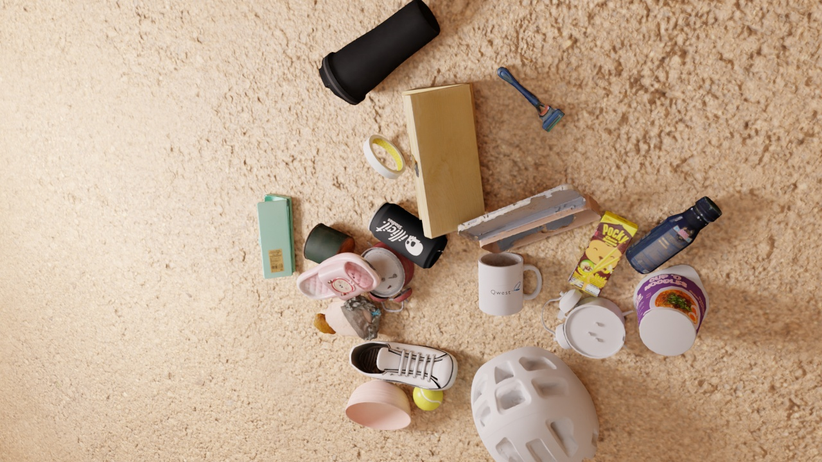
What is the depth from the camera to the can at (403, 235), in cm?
116.8
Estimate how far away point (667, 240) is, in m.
0.940
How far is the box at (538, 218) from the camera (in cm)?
102.1
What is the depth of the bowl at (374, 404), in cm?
132.3
